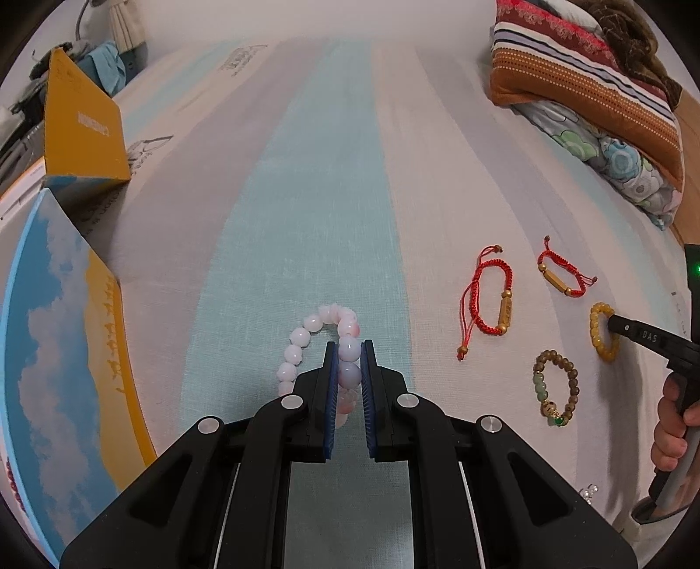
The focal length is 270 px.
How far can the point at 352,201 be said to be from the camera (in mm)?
238

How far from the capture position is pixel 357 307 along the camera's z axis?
181mm

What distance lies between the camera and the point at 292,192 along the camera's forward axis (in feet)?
0.785

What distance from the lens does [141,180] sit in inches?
9.78

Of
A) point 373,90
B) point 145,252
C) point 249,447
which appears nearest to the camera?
point 249,447

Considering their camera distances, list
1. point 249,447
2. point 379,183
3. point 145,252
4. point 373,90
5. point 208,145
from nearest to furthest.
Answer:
point 249,447 < point 145,252 < point 379,183 < point 208,145 < point 373,90

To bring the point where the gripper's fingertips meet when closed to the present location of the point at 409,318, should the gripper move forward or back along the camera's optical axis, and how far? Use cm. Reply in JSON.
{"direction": "forward", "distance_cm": 4.9}

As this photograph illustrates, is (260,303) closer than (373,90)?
Yes

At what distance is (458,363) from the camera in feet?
0.540

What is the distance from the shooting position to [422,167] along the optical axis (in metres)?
0.284

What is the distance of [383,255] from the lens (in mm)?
207

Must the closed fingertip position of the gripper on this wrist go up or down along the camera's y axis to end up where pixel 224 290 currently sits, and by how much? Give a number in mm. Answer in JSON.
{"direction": "up", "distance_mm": 33}

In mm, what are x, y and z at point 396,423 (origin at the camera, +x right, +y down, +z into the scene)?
(14, 39, 70)

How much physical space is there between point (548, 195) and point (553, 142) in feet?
1.232

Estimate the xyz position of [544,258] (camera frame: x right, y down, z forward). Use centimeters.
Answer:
(20.6, -3.1, 22.5)

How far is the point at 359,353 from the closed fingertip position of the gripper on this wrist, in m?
0.012

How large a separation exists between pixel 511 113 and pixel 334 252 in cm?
68.9

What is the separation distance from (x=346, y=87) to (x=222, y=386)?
1.759 feet

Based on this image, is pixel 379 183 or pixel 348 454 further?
pixel 379 183

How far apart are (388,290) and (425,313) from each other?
0.030 meters

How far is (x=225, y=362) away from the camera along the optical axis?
0.153m

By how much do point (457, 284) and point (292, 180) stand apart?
183 millimetres

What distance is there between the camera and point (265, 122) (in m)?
0.325

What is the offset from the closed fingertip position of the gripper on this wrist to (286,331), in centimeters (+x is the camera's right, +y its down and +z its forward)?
(-3.9, -0.8, 3.6)

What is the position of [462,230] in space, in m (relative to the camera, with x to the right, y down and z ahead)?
(0.107, -0.054, 0.231)

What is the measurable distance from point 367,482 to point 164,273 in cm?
21.0
